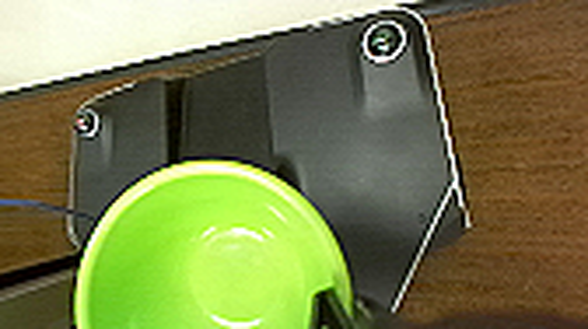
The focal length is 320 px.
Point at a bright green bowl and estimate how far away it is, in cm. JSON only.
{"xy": [211, 253], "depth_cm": 17.3}
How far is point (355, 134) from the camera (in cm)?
42.0
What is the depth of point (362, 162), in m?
0.412
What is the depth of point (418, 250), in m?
0.368
